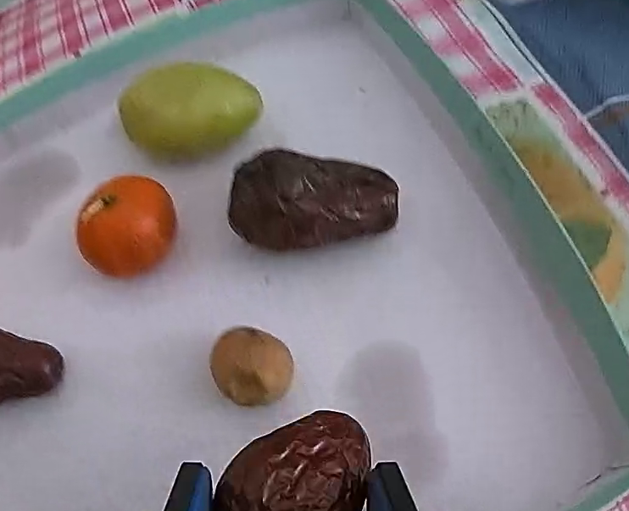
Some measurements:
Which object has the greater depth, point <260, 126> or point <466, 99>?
point <260, 126>
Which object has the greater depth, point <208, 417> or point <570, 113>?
point <570, 113>
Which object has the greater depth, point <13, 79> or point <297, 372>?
point <13, 79>
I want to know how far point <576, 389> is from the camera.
14.5 centimetres
